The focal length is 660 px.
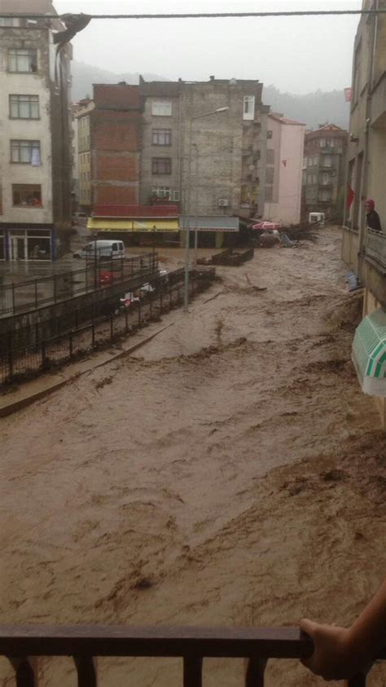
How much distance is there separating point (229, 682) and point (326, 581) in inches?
99.0

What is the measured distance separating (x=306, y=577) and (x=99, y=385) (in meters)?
10.8

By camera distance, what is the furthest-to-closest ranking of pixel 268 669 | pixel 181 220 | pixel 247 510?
pixel 181 220 > pixel 247 510 > pixel 268 669

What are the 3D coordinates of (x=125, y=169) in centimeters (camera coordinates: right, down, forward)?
(-633, -1616, 6109)

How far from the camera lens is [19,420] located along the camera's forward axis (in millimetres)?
15938

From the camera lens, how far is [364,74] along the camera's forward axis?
64.0 ft

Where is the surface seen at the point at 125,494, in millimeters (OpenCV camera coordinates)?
(-1250, 2769, 12055)

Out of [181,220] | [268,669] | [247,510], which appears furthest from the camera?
[181,220]

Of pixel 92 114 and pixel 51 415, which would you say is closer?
pixel 51 415

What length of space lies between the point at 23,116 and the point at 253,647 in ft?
157

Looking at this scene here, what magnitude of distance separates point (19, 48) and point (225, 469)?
133ft

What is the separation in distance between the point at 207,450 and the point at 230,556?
15.4 feet

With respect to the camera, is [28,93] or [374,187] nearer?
[374,187]

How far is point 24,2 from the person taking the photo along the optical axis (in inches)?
1988

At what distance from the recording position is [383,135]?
1642cm

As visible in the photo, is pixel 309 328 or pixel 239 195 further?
pixel 239 195

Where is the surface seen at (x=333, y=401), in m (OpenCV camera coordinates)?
(3.71, 1.53, 17.33)

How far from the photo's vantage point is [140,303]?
28562 millimetres

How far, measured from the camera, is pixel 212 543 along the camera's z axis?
10.2 m

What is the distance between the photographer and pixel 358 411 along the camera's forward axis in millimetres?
16172

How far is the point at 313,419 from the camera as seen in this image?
52.8ft

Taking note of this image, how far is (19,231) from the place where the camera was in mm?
45875

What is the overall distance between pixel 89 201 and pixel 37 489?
195ft
